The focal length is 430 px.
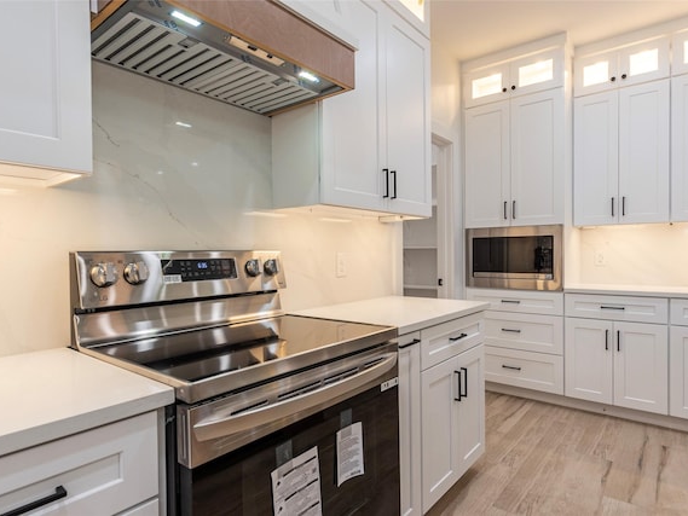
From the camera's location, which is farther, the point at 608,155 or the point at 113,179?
the point at 608,155

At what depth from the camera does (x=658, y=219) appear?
9.65 feet

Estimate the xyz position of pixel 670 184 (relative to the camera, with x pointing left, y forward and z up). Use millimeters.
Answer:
(-2220, 2895, 501)

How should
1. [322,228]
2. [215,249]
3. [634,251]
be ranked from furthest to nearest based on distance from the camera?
[634,251] → [322,228] → [215,249]

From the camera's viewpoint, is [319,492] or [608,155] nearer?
[319,492]

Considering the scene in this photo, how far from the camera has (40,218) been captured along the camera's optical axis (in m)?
1.23

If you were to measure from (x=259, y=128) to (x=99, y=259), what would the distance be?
86 centimetres

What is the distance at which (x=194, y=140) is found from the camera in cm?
161

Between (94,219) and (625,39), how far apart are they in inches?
142

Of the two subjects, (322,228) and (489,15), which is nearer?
(322,228)

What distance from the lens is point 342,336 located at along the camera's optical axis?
1381 mm

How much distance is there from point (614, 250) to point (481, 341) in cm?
194

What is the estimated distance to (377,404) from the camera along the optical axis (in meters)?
1.44

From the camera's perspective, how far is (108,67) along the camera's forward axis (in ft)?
4.48

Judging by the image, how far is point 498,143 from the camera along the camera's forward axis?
345cm

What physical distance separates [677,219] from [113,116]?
3346mm

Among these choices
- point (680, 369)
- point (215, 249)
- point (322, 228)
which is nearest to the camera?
point (215, 249)

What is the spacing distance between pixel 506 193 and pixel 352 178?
2054 millimetres

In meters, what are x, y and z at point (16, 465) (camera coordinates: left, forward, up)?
(0.52, 0.70, -0.33)

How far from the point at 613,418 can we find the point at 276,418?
2.89 m

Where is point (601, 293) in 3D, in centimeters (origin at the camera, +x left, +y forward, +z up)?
(-177, 294, -24)

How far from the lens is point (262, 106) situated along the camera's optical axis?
69.3 inches

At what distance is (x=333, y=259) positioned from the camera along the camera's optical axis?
2214 mm
